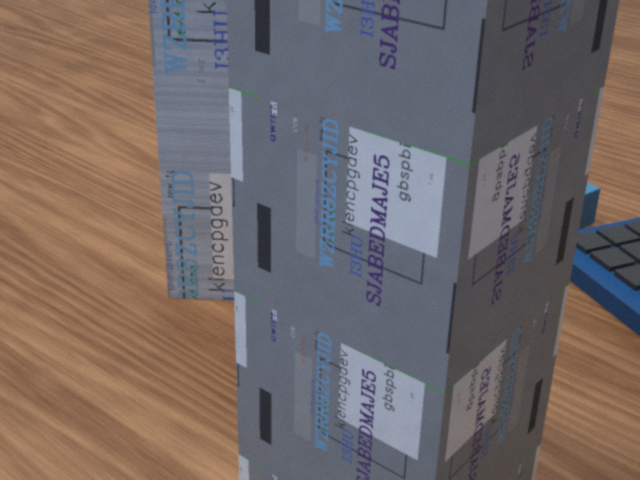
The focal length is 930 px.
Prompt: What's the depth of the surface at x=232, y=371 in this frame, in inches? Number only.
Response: 16.1

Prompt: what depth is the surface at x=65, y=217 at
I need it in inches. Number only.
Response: 21.0

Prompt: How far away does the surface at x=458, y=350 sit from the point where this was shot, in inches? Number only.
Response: 9.4

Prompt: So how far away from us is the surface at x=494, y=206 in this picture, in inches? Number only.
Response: 8.9

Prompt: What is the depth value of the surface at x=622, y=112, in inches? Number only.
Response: 27.6

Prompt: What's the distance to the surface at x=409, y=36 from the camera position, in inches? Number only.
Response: 8.1

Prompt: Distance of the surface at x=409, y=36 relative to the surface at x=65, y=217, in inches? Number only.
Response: 14.5

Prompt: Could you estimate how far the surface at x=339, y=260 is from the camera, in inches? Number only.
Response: 9.7

